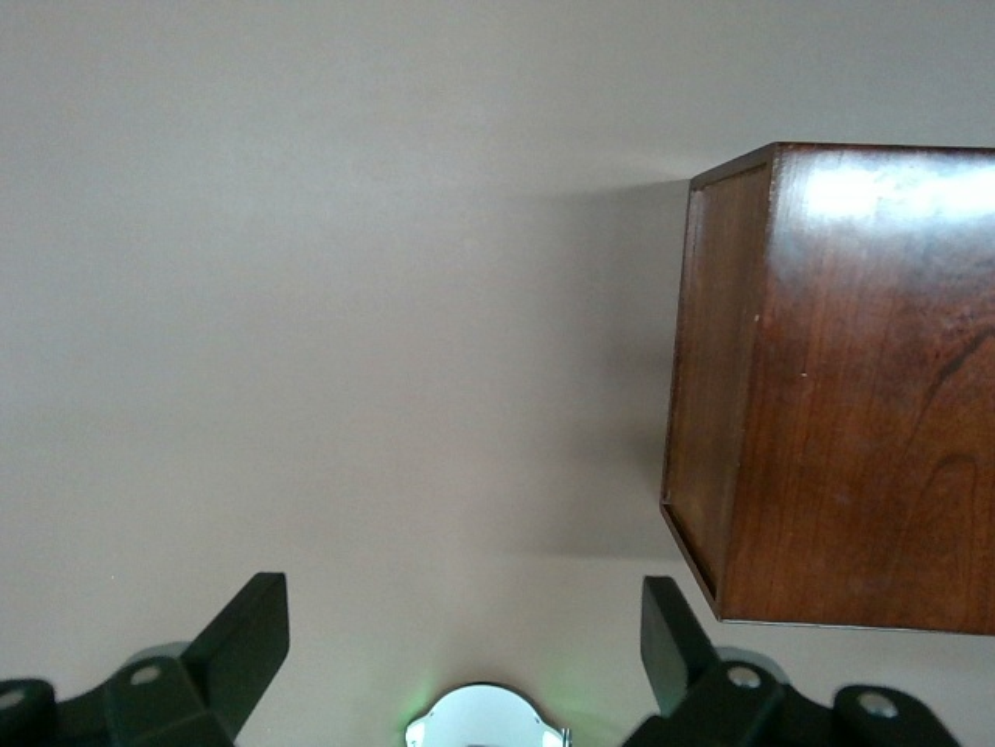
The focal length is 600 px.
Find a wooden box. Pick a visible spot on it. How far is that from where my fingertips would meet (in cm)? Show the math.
Where the fingertips would meet: pixel (464, 608), depth ≈ 16.4 cm
Wooden box: pixel (830, 467), depth ≈ 42.3 cm
Ahead = object depth - fingertip depth = 42.3 - 16.4 = 25.9 cm
Right of the fingertips ≈ 24.3 cm
Down from the fingertips ≈ 0.0 cm
Distance = √(ahead² + right² + down²) = √(25.9² + 24.3² + 0.0²) = 35.5 cm
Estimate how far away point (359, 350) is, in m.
0.634
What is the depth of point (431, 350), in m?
0.631
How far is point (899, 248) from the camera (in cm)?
39.2
